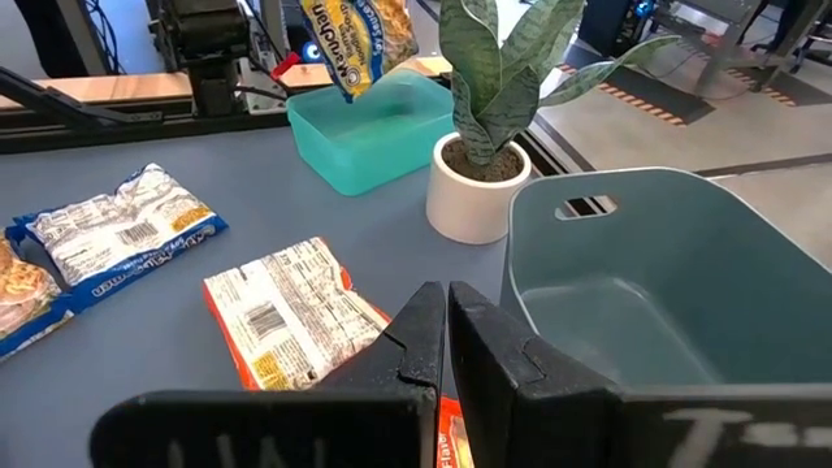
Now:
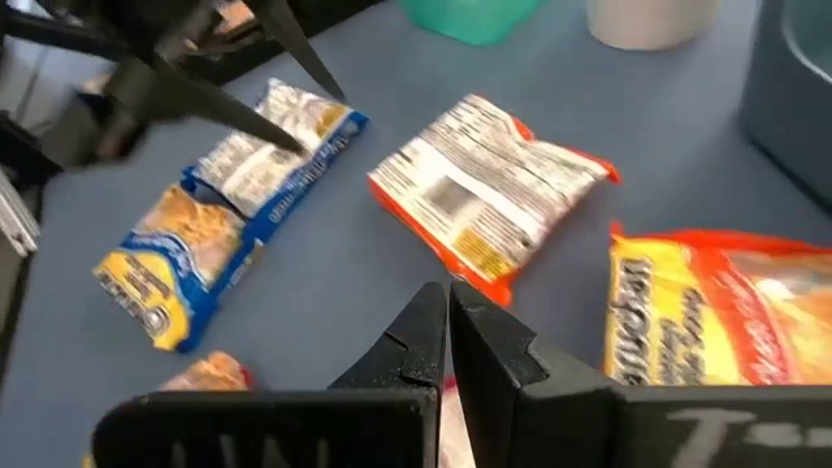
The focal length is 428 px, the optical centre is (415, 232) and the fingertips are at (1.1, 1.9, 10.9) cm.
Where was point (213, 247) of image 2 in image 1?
[14, 308]
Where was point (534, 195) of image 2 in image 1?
[330, 337]
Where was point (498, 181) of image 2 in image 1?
[307, 317]
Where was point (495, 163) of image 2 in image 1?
[312, 301]
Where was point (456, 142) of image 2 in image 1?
[289, 274]
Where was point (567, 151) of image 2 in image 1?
[370, 307]
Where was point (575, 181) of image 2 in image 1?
[365, 333]
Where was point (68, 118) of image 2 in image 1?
out of view
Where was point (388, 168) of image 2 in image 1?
[223, 279]
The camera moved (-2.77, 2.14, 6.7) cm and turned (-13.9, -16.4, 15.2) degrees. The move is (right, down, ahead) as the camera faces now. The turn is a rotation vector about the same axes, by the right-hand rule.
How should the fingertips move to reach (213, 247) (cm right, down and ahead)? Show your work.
In image 1: (14, 308)
Lens distortion: small, but the point shifts too little to triangulate reliably
Estimated depth: about 30.3 cm
Right of the camera = (x - centre x) * depth / focal length = (213 - 415) * 30.3 / 428 = -14.3 cm
Down from the camera = (y - centre y) * depth / focal length = (247 - 232) * 30.3 / 428 = 1.1 cm
From the fingertips = (right, down, depth) - fingertips = (-14.3, 1.1, 30.3) - (1.1, 1.9, 10.9) = (-15.4, -0.8, 19.4) cm
If I closed now, would that point be between the fingertips? no
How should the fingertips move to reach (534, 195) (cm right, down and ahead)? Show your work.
In image 1: (330, 337)
Lens distortion: small
With the camera's turn undone = (330, 337) rotated by (13.9, 16.4, -15.2) degrees = (469, 233)
Shift in x = 469 - 534 = -65 px
Pixels from centre = 469 - 415 = 54 px
Depth = (focal length * move right - pixels from centre * move ahead) / shift = (428 * (-2.77) - 54 * 6.7) / (-65) = (-1185.56 - 361.8) / (-65) = -1547.36 / (-65) = 23.8 cm
Right of the camera = (x - centre x) * depth / focal length = (534 - 415) * 23.8 / 428 = 6.6 cm
Down from the camera = (y - centre y) * depth / focal length = (195 - 232) * 23.8 / 428 = -2.1 cm
From the fingertips = (right, down, depth) - fingertips = (6.6, -2.1, 23.8) - (1.1, 1.9, 10.9) = (5.5, -4.0, 12.9) cm
If I closed now, would that point be between the fingertips? no
